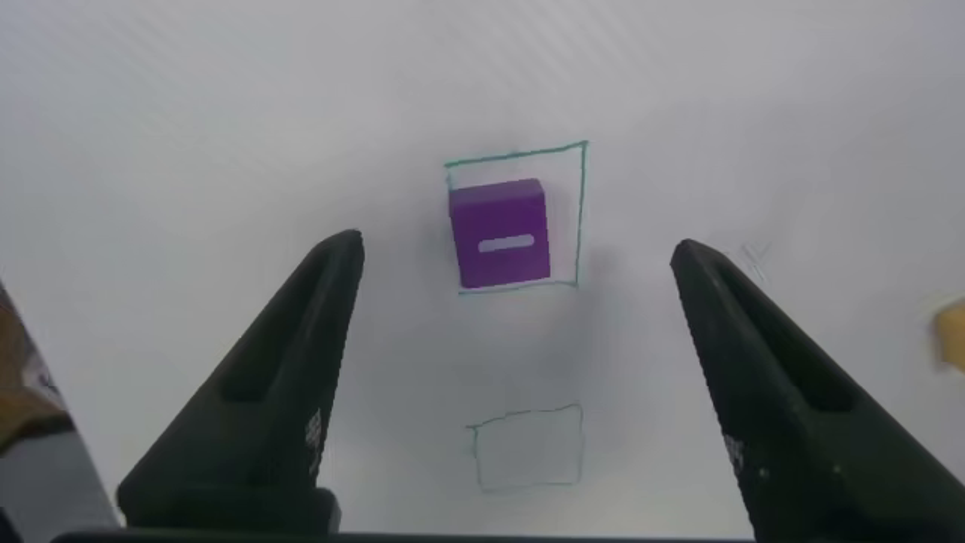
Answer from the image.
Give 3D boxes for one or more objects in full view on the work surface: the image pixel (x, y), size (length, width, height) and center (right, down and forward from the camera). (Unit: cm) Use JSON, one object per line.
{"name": "purple cube", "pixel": [499, 231], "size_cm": [3.0, 2.9, 1.8], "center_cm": [0.5, -1.4, 16.1]}

